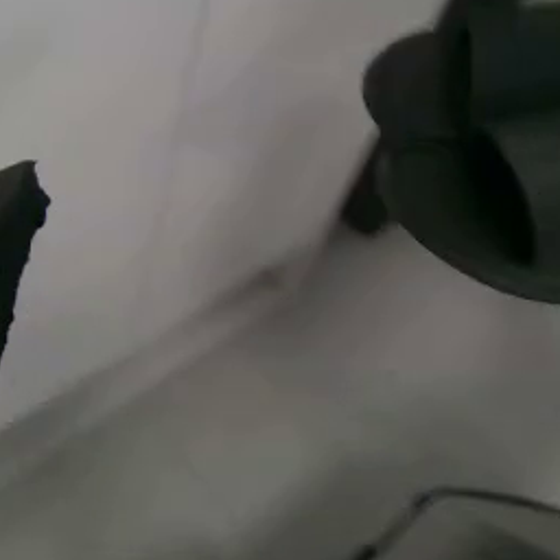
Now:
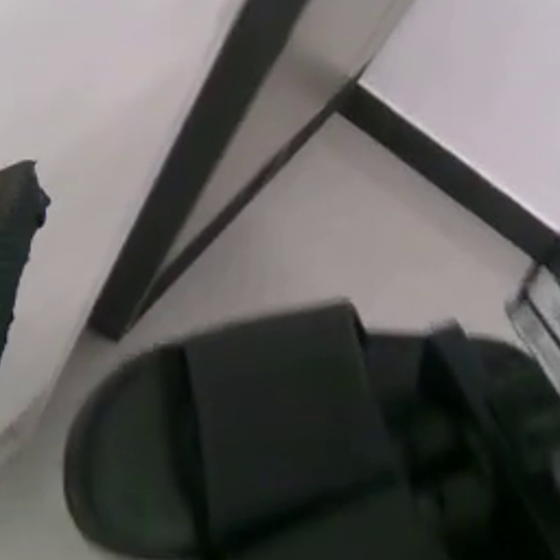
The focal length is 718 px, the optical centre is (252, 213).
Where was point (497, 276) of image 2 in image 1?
out of view
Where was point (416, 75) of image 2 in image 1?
out of view
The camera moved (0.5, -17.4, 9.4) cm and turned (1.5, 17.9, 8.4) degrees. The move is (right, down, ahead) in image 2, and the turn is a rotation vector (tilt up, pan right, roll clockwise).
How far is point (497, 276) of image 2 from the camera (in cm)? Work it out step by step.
Match in image 1: out of view, so can't triangulate
Estimated depth ~ 131.9 cm
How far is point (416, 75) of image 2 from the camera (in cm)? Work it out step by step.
Match in image 1: out of view, so can't triangulate
Estimated depth ~ 133.8 cm
